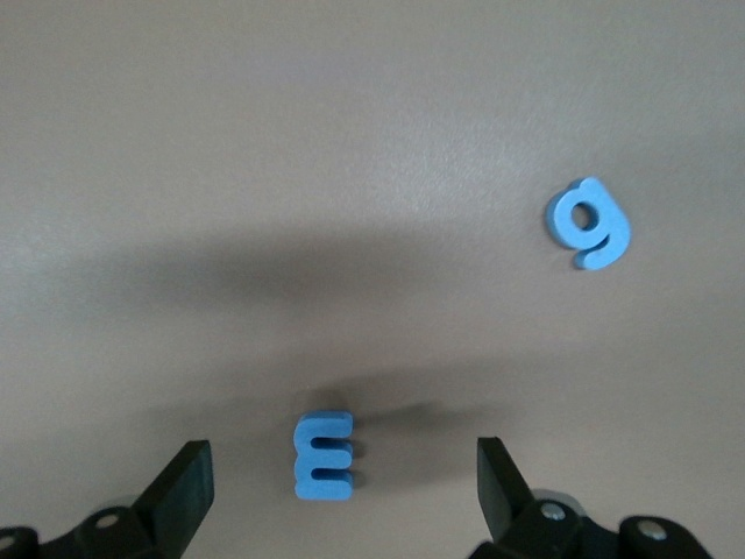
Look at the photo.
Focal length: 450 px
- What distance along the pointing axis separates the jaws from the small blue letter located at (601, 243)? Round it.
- 2 cm
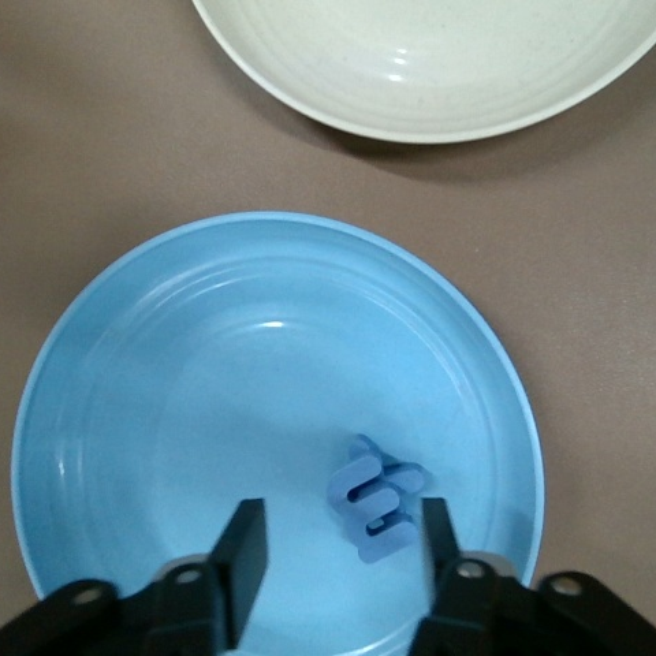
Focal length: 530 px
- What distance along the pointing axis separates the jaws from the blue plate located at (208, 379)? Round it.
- 7 cm
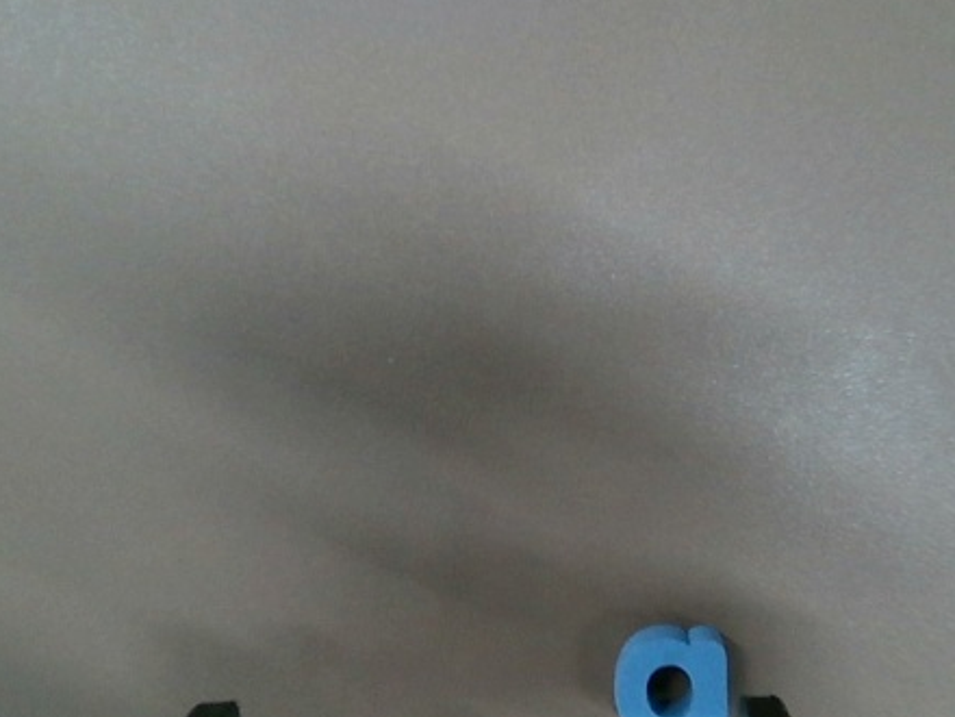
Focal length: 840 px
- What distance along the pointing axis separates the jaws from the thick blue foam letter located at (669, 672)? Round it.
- 2 cm
